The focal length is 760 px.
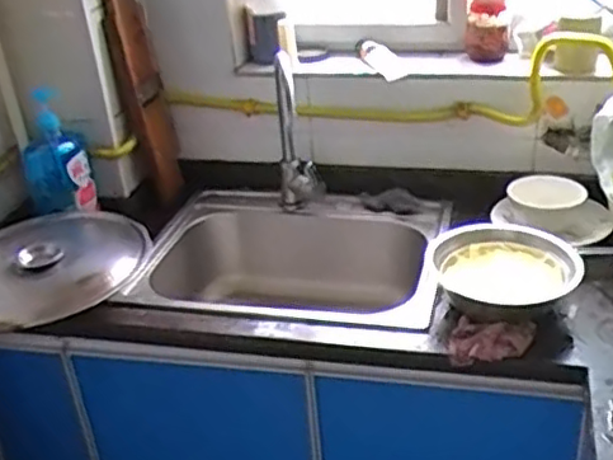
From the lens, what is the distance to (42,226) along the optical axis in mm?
1332

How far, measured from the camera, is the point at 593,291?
3.897ft

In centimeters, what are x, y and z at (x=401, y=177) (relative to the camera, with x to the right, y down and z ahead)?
(18.9, -10.5, 149.6)

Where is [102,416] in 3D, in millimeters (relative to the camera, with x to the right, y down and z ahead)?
(-367, 335, 1382)

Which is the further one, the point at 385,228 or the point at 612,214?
the point at 385,228

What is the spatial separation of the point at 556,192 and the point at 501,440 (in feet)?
1.498

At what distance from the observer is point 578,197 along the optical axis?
1362 mm

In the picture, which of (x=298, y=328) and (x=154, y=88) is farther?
(x=154, y=88)

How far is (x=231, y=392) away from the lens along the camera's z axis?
130.5 centimetres

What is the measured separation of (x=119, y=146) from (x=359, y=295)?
0.562 m

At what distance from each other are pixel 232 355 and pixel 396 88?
588 mm

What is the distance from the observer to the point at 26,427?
1352mm

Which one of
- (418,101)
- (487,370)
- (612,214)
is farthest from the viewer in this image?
(418,101)

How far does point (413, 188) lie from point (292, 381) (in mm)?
479

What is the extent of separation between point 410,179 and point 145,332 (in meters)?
0.602

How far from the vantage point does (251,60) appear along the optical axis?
4.961ft

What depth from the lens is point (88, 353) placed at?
1.292 m

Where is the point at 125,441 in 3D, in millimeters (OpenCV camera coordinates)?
(-337, 394, 1427)

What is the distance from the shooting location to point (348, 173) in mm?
1465

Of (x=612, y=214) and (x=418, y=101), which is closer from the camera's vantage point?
(x=612, y=214)

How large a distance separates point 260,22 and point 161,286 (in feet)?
1.805

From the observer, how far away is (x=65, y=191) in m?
1.385

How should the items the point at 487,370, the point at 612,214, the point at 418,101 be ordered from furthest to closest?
1. the point at 418,101
2. the point at 612,214
3. the point at 487,370
